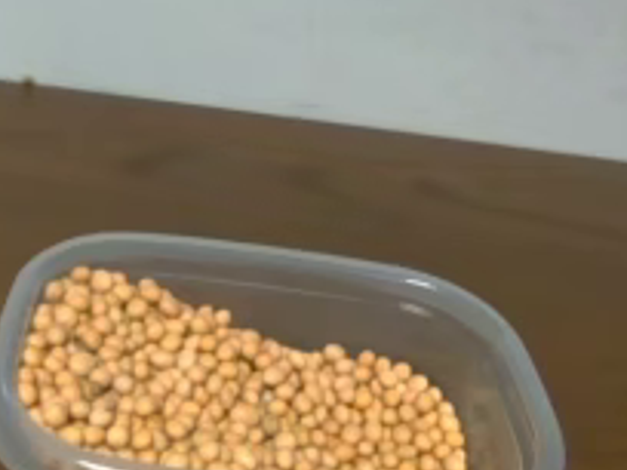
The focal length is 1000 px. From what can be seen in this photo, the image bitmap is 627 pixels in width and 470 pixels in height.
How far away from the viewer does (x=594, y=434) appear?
0.408m

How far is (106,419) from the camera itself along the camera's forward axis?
25.4 centimetres

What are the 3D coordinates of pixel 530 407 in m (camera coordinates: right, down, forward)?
(0.060, 0.049, 0.289)

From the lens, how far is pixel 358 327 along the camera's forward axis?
33.8 cm

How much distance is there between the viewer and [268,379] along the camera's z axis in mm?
301

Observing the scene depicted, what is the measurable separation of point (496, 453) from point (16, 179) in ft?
0.957

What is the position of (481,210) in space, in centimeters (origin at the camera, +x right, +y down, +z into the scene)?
(8.9, -1.3, 56.1)

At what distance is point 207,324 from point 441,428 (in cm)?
7.8

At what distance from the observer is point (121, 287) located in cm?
30.3

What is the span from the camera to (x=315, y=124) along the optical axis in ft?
2.029

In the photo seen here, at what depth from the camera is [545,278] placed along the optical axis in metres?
0.509

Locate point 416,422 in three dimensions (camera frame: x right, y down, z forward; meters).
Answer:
(0.030, 0.057, 0.306)

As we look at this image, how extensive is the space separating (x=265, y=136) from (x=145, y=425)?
0.348 metres

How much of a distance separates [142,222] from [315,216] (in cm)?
9.1

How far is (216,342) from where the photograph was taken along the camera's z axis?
304mm

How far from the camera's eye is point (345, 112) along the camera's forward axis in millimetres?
630

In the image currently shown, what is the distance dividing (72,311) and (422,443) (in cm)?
11.1
